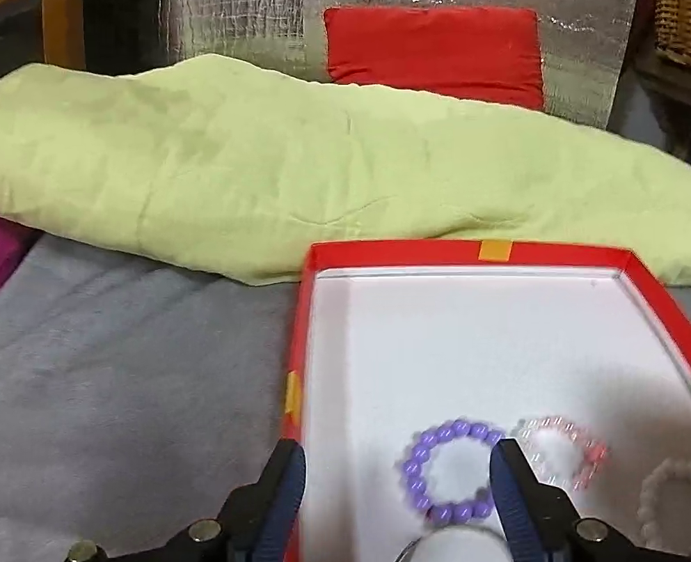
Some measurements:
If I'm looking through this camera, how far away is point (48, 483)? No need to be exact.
18 centimeters.

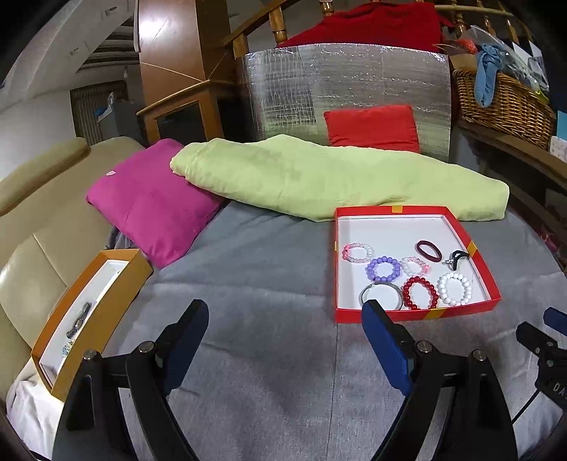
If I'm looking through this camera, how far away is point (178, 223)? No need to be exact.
46 centimeters.

